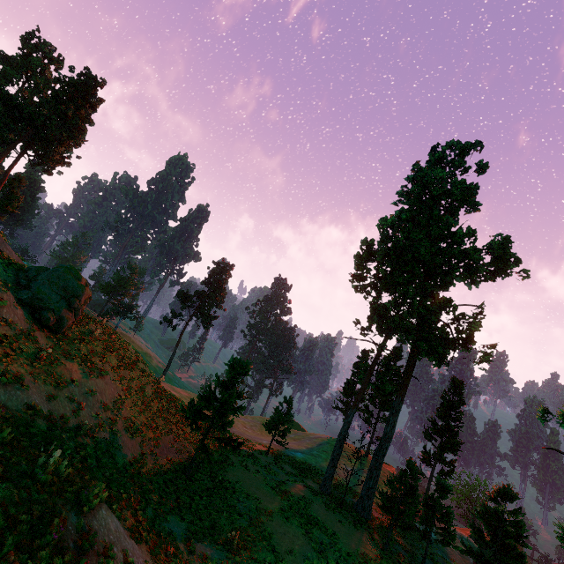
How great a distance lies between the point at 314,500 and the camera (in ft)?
73.7

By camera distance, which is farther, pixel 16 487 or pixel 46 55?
pixel 46 55

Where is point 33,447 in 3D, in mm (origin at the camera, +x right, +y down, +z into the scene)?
(-8601, 5708, 9742)

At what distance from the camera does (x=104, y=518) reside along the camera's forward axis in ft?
27.8

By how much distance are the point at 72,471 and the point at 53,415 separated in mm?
3928

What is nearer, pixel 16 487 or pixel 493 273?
pixel 16 487

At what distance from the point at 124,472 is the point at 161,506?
9.45ft

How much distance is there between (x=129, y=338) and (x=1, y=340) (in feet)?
172

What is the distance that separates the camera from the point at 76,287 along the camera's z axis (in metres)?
17.8

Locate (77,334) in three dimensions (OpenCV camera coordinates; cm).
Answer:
(-1377, 354, 1903)

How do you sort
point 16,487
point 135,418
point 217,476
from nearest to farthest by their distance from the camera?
point 16,487 < point 135,418 < point 217,476

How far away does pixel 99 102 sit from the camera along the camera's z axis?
38.9 metres

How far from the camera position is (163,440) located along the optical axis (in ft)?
68.2

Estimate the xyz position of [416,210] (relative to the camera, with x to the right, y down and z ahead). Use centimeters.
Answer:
(1499, -801, 3145)

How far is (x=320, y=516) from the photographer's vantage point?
806 inches

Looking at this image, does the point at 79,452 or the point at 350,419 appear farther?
the point at 350,419

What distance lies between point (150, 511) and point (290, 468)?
1784 centimetres

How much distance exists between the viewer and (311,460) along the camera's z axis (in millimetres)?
34719

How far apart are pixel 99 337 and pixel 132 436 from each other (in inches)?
302

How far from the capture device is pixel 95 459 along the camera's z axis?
1245 cm

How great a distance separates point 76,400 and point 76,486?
335 inches

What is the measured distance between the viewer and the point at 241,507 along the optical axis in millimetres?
19031

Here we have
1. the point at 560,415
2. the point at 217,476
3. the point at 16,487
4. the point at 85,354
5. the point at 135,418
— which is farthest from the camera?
the point at 217,476
